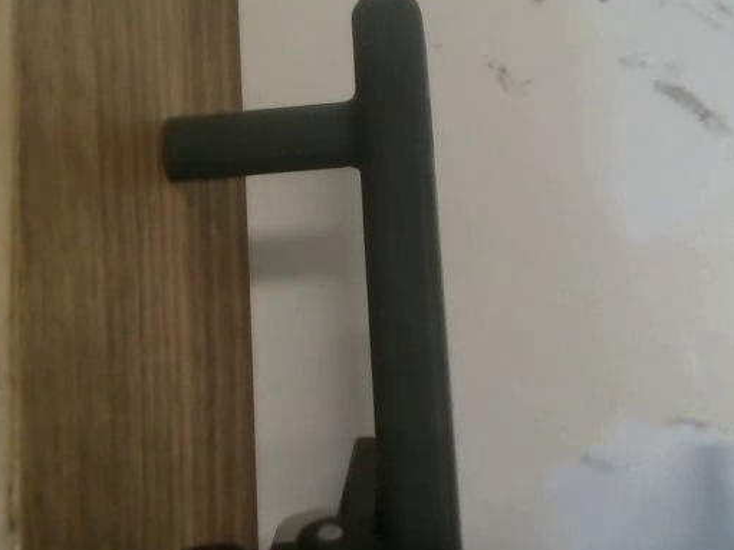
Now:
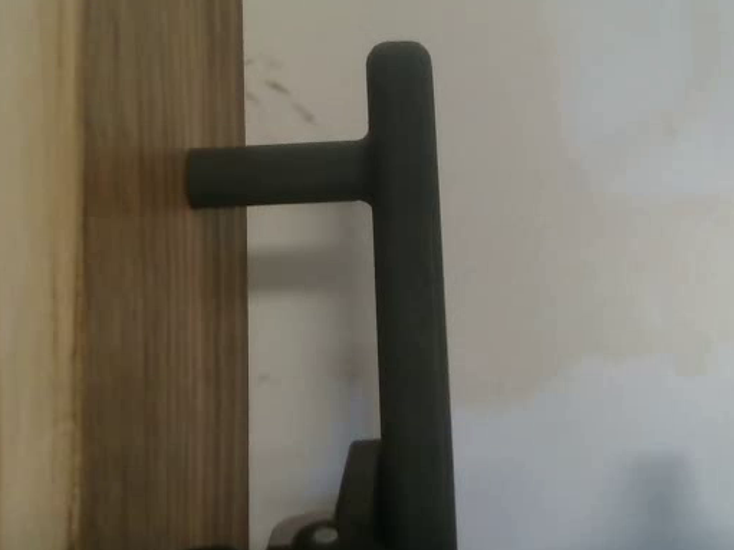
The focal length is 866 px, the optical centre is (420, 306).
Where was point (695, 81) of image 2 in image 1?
out of view
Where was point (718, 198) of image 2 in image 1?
out of view
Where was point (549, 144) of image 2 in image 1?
out of view
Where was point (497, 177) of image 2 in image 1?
out of view
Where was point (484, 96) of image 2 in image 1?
out of view
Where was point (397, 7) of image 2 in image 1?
out of view
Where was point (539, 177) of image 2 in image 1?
out of view
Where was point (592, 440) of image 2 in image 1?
out of view
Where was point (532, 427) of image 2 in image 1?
out of view
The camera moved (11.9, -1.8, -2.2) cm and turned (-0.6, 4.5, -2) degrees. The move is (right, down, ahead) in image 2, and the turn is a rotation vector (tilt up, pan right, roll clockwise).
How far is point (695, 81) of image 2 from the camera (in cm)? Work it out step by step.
In image 1: out of view, so can't triangulate
Estimated depth ≈ 26.4 cm
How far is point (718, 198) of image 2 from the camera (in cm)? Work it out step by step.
In image 1: out of view, so can't triangulate
Estimated depth ≈ 25.8 cm
